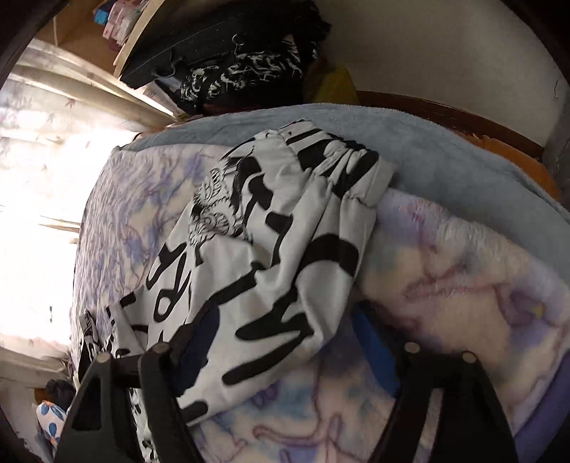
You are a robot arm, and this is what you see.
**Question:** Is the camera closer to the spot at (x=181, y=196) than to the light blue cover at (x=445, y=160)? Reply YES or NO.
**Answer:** NO

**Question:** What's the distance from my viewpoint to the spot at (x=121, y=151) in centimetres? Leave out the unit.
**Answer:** 51.8

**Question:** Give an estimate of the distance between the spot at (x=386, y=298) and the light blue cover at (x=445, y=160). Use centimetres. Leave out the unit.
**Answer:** 10.5

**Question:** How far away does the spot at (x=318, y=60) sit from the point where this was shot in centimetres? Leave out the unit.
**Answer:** 52.3

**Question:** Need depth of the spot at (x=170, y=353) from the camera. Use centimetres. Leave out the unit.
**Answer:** 6.5

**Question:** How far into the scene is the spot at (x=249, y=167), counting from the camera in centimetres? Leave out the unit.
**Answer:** 15.1

